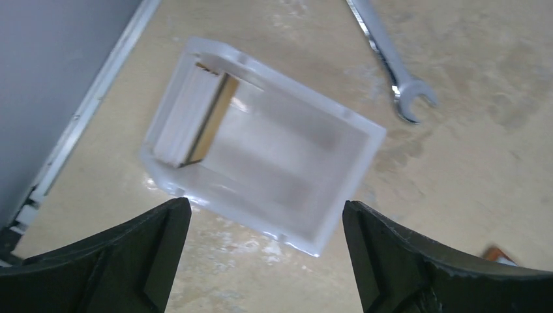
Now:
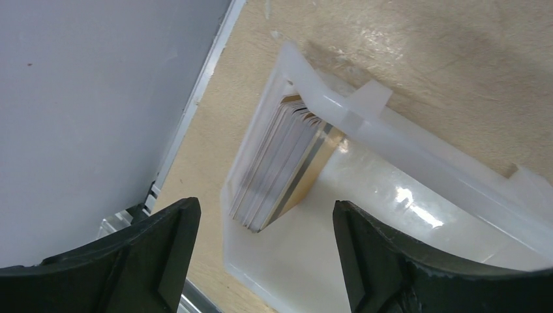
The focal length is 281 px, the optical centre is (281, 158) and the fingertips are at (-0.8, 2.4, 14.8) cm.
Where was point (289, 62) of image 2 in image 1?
[195, 42]
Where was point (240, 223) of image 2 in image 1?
[165, 161]
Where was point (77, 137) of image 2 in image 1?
out of view
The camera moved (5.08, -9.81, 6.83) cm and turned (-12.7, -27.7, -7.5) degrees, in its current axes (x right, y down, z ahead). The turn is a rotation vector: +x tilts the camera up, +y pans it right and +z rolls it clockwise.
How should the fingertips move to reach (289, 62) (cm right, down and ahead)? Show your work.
Same point in image 1: (195, 42)
Lens distortion: small
Without the rotation = (195, 42) rotated by (12.7, 27.7, 7.5) degrees = (354, -40)
Disparity in y = -40 - 62 = -102 px
Pixels from centre = -40 - 158 = -198 px
Depth = (focal length · move down - pixels from centre · move ahead) / disparity = (281 · (-9.81) - (-198) · 6.83) / (-102) = (-2756.61 - (-1352.34)) / (-102) = -1404.27 / (-102) = 13.8 cm
Right of the camera = (x - centre x) · depth / focal length = (289 - 281) · 13.8 / 281 = 0.4 cm
Down from the camera = (y - centre y) · depth / focal length = (62 - 158) · 13.8 / 281 = -4.7 cm
Offset = (right, down, depth) - fingertips = (0.4, -4.7, 13.8) - (-0.8, 2.4, 14.8) = (1.2, -7.1, -1.0) cm
Between the fingers? no
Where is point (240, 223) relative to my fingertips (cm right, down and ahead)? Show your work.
Same point in image 1: (165, 161)
Lens distortion: small
Without the rotation = (165, 161) rotated by (12.7, 27.7, 7.5) degrees = (311, 93)
Disparity in y = 93 - 223 = -130 px
Pixels from centre = 93 - 158 = -65 px
Depth = (focal length · move down - pixels from centre · move ahead) / disparity = (281 · (-9.81) - (-65) · 6.83) / (-130) = (-2756.61 - (-443.95)) / (-130) = -2312.66 / (-130) = 17.8 cm
Right of the camera = (x - centre x) · depth / focal length = (240 - 281) · 17.8 / 281 = -2.6 cm
Down from the camera = (y - centre y) · depth / focal length = (223 - 158) · 17.8 / 281 = 4.1 cm
Offset = (right, down, depth) - fingertips = (-2.6, 4.1, 17.8) - (-0.8, 2.4, 14.8) = (-1.8, 1.7, 3.0) cm
Between the fingers? no
